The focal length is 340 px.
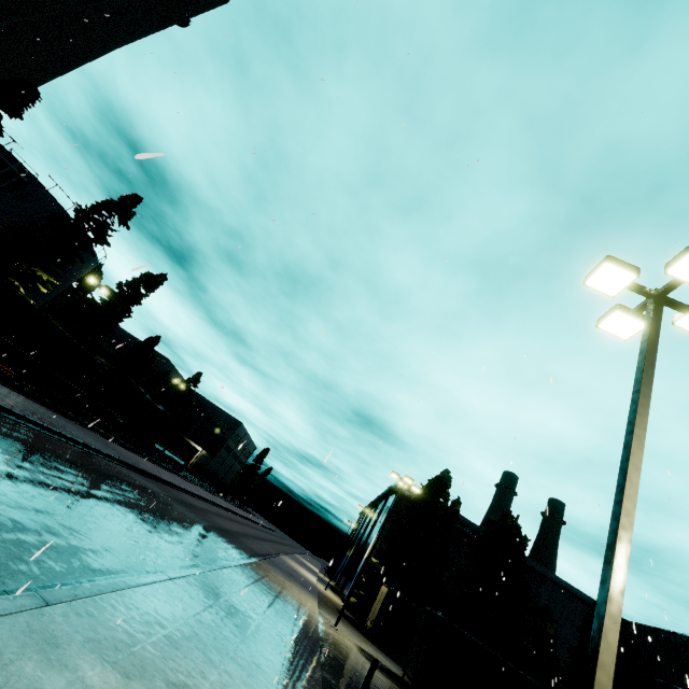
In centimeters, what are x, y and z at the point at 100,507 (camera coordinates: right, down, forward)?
(-873, 584, 1234)

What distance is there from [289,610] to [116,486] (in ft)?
34.1

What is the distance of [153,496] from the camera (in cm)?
2150

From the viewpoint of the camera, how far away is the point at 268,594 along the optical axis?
1616 centimetres

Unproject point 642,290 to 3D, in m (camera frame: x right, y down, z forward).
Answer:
(5.84, -1.07, 6.76)

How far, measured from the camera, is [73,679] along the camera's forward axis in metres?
4.21

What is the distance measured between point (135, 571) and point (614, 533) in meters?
10.9

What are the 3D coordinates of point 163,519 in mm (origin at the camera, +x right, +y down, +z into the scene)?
(-9165, 8839, 17406)

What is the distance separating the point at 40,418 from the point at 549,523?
62679 millimetres

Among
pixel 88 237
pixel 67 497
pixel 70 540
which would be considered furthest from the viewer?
pixel 88 237

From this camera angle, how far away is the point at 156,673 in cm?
539

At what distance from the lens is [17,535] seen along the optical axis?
275 inches

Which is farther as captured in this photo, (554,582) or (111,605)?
(554,582)

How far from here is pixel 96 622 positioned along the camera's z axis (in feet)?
18.2

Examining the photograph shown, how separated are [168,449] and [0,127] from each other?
34279 millimetres

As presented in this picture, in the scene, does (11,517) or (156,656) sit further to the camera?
(11,517)

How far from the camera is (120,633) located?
224 inches

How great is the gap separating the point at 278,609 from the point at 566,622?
45.0 metres

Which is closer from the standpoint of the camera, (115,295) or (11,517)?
(11,517)

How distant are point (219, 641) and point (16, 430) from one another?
12943mm

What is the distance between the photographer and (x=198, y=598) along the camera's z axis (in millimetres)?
9641

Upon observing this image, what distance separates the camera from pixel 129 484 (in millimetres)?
19875

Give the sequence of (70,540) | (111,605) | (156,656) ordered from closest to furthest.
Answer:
(156,656) < (111,605) < (70,540)
